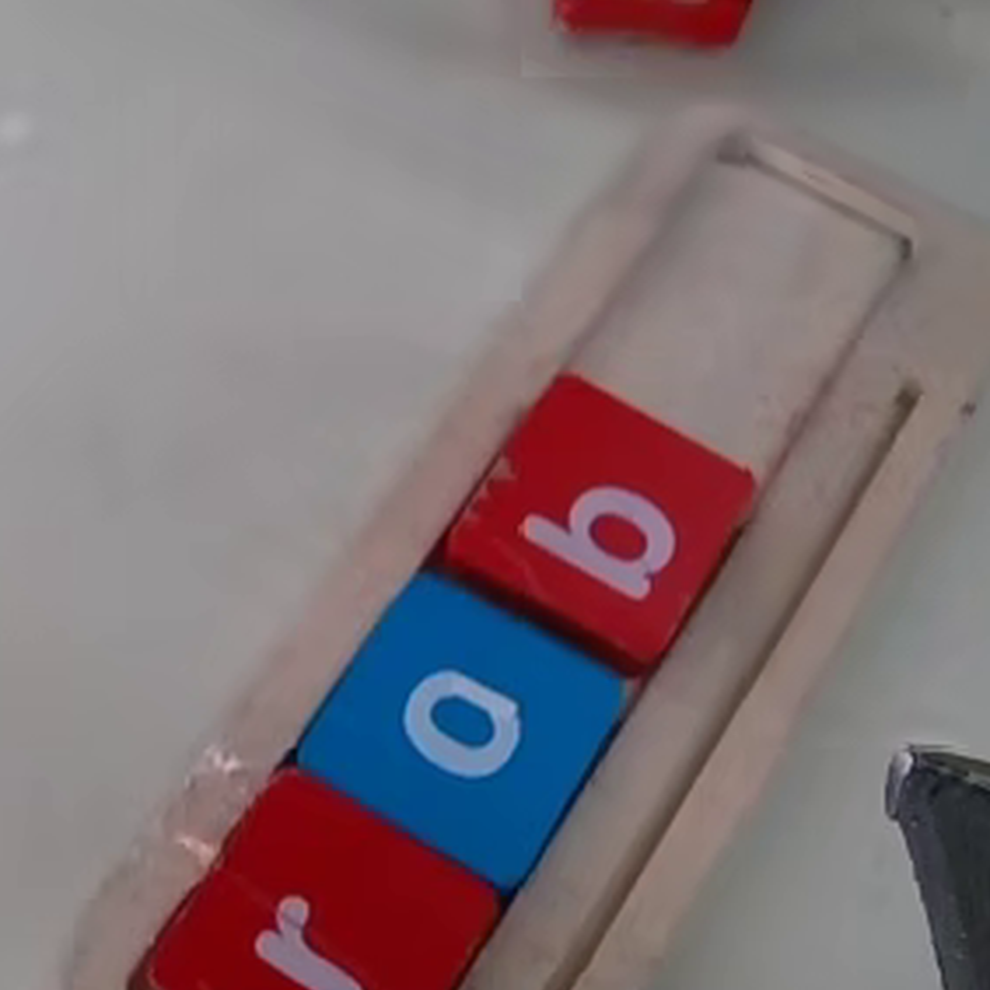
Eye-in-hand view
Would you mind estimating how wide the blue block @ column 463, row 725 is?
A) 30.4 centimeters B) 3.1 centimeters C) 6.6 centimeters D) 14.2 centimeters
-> B
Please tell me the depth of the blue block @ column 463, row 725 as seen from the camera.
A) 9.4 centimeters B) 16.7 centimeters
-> B
